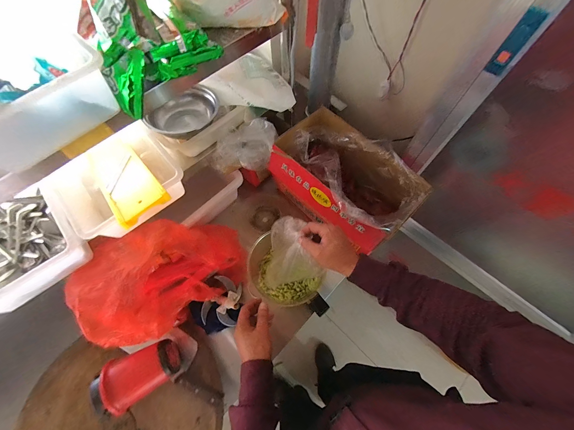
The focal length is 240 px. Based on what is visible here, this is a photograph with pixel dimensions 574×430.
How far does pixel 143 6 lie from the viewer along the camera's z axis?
38.4 cm

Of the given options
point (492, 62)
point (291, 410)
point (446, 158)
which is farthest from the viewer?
point (291, 410)

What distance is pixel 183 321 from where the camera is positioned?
61.9 cm

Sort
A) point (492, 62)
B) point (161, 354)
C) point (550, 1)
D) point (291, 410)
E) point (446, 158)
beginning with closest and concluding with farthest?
1. point (550, 1)
2. point (492, 62)
3. point (161, 354)
4. point (446, 158)
5. point (291, 410)

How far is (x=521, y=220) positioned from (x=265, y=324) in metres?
0.627

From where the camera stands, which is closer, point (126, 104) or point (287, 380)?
point (126, 104)

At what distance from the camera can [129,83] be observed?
39.9 cm

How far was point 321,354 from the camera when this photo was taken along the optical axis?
4.155 feet

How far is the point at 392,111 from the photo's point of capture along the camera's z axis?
0.803 m

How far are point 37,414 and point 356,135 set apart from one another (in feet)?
3.270

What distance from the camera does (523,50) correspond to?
0.356m

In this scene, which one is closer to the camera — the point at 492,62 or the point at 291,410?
the point at 492,62

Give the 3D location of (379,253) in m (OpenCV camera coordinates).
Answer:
(0.419, 0.172, 1.092)

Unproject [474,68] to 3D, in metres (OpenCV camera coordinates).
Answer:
(0.353, -0.277, 0.455)

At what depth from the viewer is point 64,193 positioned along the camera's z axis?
0.516 metres

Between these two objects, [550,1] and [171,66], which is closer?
[550,1]

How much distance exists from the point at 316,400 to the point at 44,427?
102.2 cm

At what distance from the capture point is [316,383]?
1.201 m

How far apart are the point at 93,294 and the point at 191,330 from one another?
0.235m

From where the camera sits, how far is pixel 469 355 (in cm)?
36.3

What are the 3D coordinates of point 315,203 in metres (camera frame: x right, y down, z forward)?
(0.077, -0.031, 0.655)

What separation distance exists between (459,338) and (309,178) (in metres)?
0.435

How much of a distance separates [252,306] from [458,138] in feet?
1.928
